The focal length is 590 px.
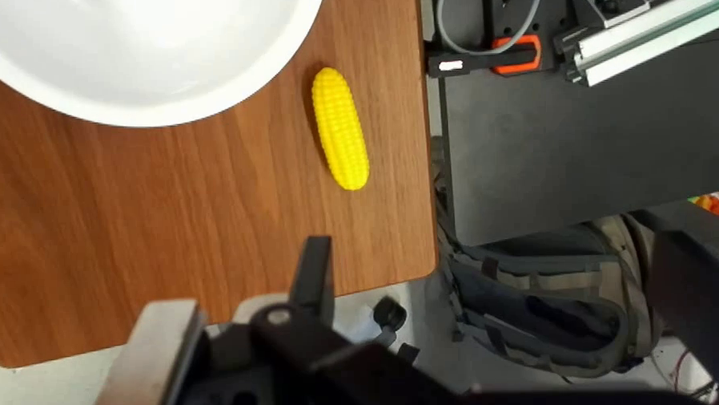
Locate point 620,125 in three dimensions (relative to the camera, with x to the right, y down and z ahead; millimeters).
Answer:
(245, -72, 535)

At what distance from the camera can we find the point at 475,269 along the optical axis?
1.195 meters

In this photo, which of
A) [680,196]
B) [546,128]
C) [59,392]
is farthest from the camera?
[59,392]

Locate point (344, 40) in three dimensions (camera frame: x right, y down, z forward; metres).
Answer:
(-0.010, -0.115, 0.414)

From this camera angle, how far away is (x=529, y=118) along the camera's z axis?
1.685 feet

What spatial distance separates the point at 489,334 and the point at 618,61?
2.749 feet

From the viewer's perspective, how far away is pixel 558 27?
0.481 m

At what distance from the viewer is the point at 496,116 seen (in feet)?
1.662

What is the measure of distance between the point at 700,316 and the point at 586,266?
2.945 feet

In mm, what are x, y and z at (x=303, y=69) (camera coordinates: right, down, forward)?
(-40, -94, 415)

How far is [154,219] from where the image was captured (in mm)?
431

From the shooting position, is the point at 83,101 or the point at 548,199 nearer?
the point at 83,101

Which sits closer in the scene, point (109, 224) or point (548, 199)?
point (109, 224)

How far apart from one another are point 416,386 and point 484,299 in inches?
47.64

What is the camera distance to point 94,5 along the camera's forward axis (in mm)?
367

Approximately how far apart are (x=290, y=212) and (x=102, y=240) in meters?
0.132

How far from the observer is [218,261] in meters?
0.450

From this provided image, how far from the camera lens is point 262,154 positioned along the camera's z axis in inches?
16.90

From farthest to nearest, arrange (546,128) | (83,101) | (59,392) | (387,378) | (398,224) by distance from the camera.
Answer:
(59,392) > (546,128) > (398,224) > (83,101) > (387,378)

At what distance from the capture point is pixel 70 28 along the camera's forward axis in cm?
35.7

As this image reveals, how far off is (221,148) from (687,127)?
1.430ft

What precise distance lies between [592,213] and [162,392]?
0.539 meters
